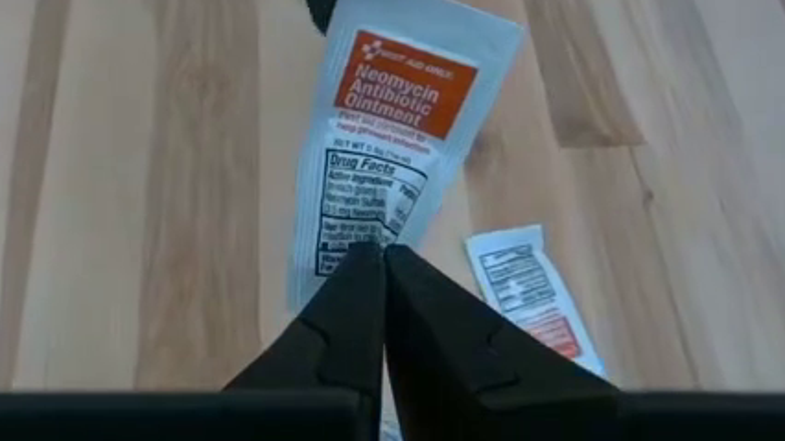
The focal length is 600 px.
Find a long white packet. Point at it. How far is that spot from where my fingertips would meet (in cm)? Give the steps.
Where the fingertips would meet: at (385, 266), depth ≈ 10.9 cm
Long white packet: at (421, 52), depth ≈ 10.4 cm
Ahead = object depth - fingertip depth = 10.4 - 10.9 = -0.5 cm
Right of the fingertips ≈ 0.6 cm
Down from the fingertips ≈ -3.8 cm
Total distance = √(ahead² + right² + down²) = √((-0.5)² + 0.6² + (-3.8)²) = 3.9 cm
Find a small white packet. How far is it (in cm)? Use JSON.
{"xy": [527, 294], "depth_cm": 23.5}
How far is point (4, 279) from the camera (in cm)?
23.5
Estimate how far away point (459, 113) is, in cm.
10.7
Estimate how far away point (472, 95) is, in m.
0.106
